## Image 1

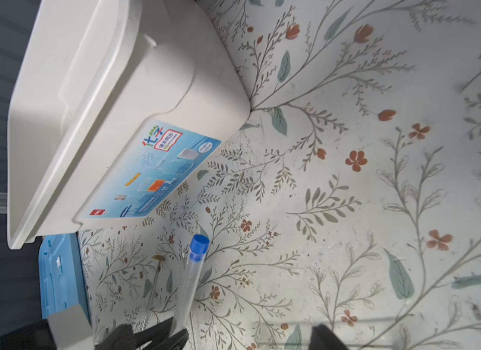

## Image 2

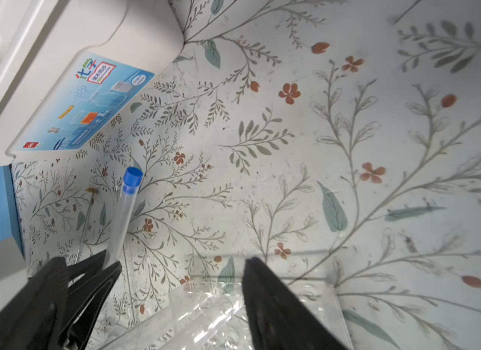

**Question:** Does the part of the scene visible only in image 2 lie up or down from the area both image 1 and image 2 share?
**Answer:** down

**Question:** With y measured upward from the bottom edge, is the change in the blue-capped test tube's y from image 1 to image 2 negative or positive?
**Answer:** positive

